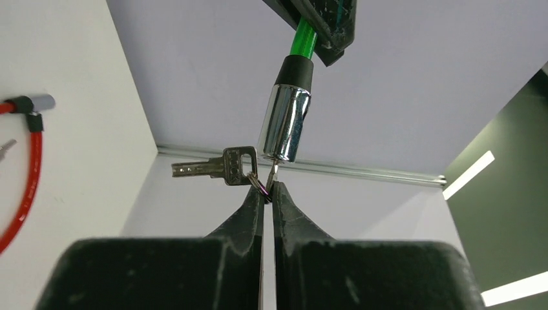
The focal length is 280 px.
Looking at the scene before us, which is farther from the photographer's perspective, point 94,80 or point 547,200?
point 547,200

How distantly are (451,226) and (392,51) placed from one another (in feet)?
1.816

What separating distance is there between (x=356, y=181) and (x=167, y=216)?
579 mm

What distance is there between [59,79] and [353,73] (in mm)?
581

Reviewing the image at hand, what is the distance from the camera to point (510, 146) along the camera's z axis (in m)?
1.730

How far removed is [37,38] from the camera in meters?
0.400

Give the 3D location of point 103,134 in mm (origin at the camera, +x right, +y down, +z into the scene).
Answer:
(-355, -46, 581)

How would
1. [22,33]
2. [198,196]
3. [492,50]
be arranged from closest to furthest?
[22,33], [492,50], [198,196]

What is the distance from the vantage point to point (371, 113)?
74.2cm

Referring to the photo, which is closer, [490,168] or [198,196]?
[198,196]

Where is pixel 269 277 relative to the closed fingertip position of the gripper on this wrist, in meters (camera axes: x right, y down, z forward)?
(0.000, 0.031, -0.041)

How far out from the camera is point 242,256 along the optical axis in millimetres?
43

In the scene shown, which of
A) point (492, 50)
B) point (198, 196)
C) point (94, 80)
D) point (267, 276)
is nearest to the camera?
point (267, 276)

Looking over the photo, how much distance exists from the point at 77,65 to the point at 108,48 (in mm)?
103

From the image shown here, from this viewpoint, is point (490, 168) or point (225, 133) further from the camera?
point (490, 168)

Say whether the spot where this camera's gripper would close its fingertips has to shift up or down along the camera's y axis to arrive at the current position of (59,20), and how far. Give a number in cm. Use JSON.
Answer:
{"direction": "up", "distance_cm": 23.0}

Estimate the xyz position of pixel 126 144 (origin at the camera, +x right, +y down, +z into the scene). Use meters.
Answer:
(-0.358, -0.029, 0.680)

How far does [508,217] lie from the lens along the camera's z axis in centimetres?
146.9

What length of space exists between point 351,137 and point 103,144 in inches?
24.85

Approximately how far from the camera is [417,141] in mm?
801

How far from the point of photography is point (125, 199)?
70.7 cm

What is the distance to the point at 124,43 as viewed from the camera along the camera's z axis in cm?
64.4

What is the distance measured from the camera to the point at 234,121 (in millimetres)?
801

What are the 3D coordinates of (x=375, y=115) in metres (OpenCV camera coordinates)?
(0.273, -0.109, 0.744)

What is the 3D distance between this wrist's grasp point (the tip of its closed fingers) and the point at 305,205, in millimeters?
698

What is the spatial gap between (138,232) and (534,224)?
5.589 feet

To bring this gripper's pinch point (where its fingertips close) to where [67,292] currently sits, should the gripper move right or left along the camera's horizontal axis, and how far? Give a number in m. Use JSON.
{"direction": "left", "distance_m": 0.021}
